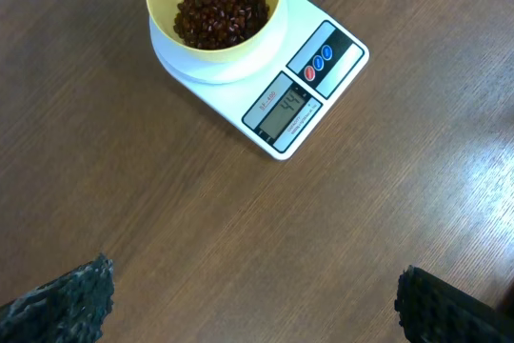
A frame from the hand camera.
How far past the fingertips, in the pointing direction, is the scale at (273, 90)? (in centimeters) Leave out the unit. 25.0
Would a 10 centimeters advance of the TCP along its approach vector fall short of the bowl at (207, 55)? yep
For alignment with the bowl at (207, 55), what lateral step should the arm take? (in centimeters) left by 4.6
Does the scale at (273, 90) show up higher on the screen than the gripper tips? yep
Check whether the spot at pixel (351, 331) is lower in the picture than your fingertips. yep
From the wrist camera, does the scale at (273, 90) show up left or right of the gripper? right
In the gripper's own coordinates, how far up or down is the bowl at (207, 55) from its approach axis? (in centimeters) up by 4.5
